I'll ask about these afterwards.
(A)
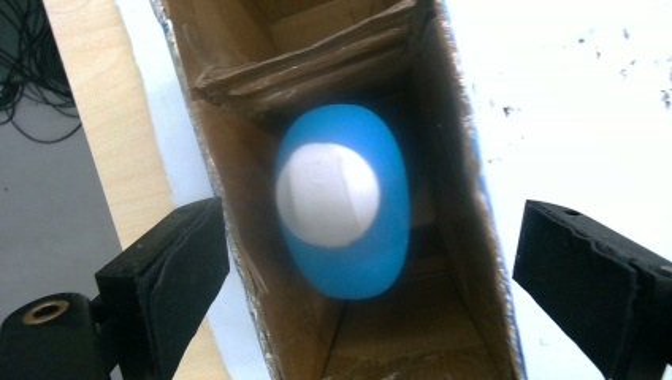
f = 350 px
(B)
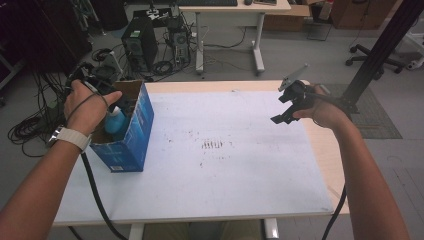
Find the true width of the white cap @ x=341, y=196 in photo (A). About 0.032 metres.
